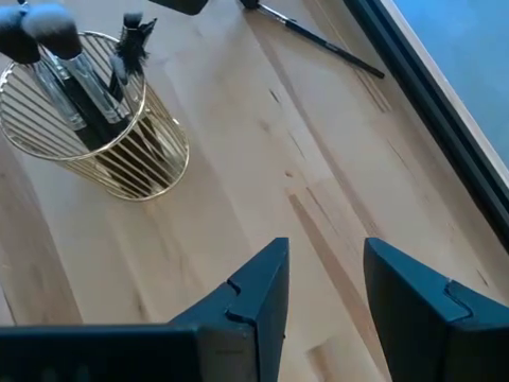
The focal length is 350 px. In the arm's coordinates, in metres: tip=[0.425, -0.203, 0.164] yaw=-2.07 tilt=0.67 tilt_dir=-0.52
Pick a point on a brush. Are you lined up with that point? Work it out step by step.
Brush: pixel (49, 22)
Where the gripper would land if lowered straight down: (306, 282)
Offset right in the image ≈ -0.137 m
Offset up in the image ≈ 0.120 m
Image right, in the arm's axes = (cos(yaw), sin(yaw)) = (cos(-2.07), sin(-2.07)) = (-0.479, -0.878)
Image up, in the arm's axes = (-sin(yaw), cos(yaw)) = (0.878, -0.479)
Move = offset right * image right + offset up * image up = -0.137 * (-0.479, -0.878) + 0.120 * (0.878, -0.479) = (0.171, 0.063) m
New position = tip + move = (0.425, -0.203) + (0.171, 0.063) = (0.596, -0.140) m
Distance to move = sqrt(0.171^2 + 0.063^2) = 0.182 m
Lined up (within 0.02 m)? 0.182 >= 0.02, so no
